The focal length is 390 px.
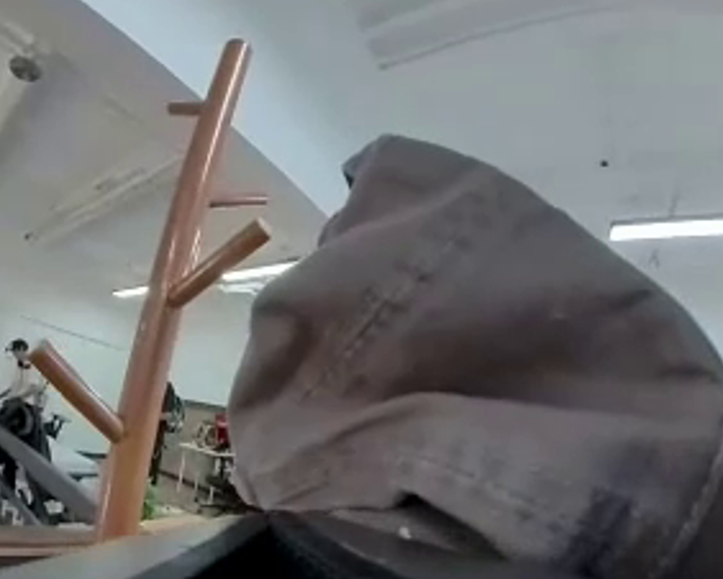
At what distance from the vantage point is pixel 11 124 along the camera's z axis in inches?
103.67

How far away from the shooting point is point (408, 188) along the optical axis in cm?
12.0

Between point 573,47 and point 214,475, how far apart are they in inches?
226.47

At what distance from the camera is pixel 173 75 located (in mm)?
882

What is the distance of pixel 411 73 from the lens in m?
2.36

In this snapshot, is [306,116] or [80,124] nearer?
[306,116]

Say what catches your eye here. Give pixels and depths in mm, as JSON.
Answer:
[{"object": "copper-coloured coat rack", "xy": [175, 290], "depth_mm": 267}]

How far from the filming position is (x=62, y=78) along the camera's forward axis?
229.5 cm

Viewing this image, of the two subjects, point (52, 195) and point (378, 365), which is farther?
point (52, 195)

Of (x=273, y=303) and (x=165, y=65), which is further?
(x=165, y=65)

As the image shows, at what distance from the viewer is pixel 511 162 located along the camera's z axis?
3.04 m

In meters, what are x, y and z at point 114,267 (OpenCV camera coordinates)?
(-3.821, -0.409, 5.243)

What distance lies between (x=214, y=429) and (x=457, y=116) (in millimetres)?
4821

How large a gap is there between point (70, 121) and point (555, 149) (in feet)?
13.22

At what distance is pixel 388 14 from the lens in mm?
2024

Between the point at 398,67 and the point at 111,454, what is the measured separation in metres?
2.63

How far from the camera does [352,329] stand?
0.12m

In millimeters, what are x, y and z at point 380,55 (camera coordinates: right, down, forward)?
(163, -1429, 2238)
